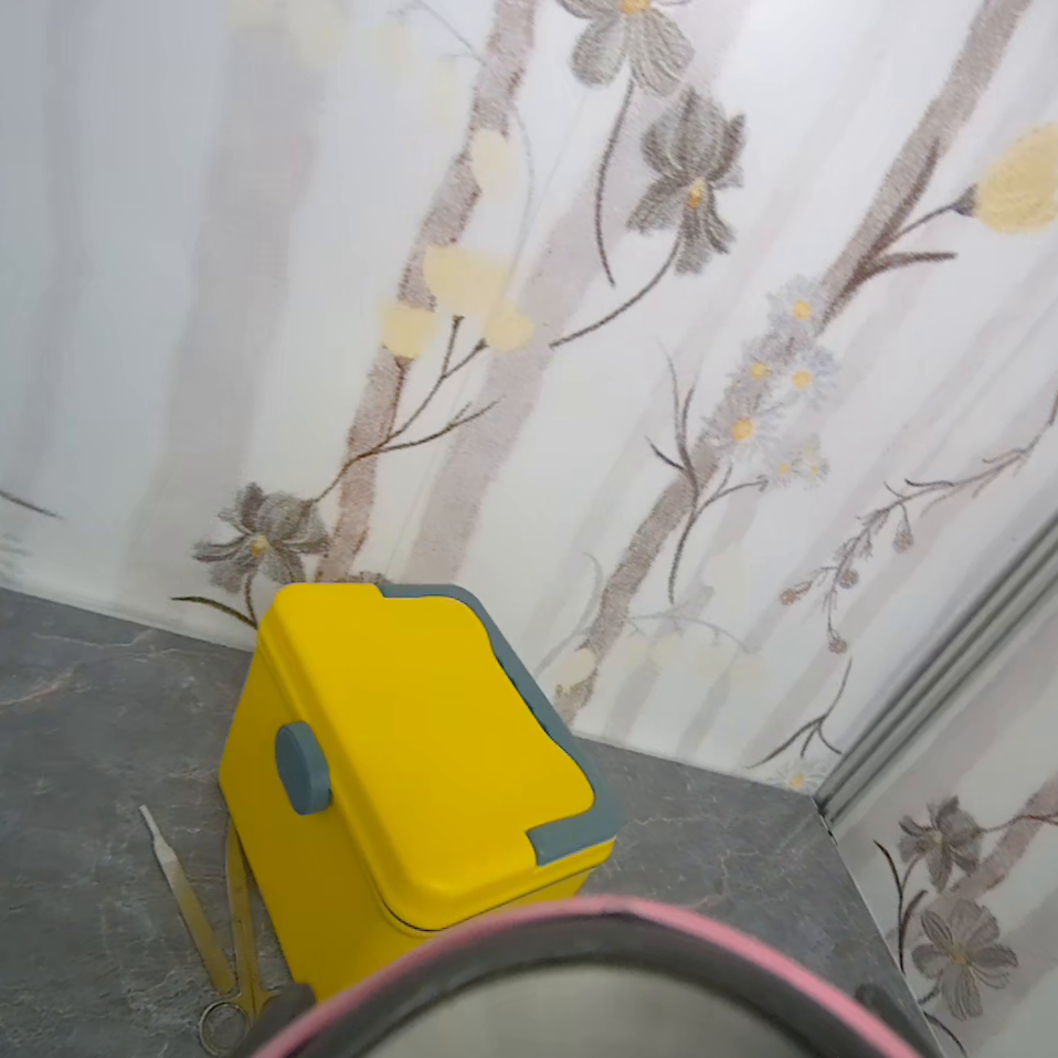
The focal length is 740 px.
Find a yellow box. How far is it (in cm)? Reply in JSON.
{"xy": [421, 806], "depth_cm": 36.1}
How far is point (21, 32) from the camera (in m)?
0.384
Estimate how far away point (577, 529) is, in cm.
63.6
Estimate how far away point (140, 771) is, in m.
0.456
